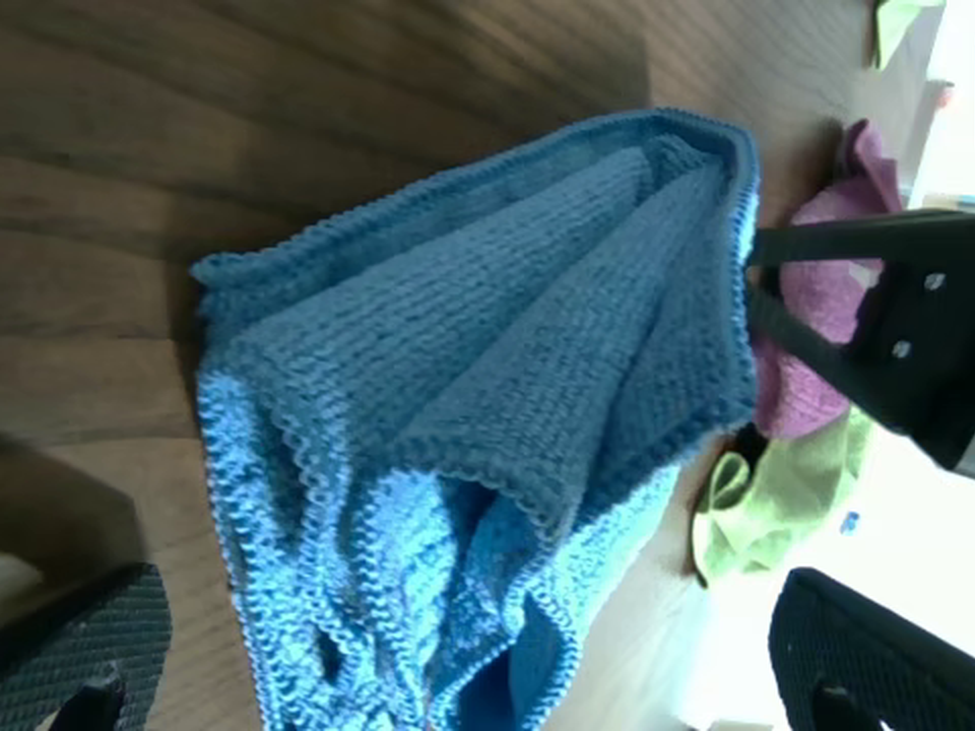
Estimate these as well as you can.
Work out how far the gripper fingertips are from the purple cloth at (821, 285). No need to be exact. 32 cm.
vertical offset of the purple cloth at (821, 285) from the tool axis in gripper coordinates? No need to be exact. 4 cm down.
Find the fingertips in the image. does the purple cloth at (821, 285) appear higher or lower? Higher.
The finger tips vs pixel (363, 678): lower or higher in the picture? Higher.
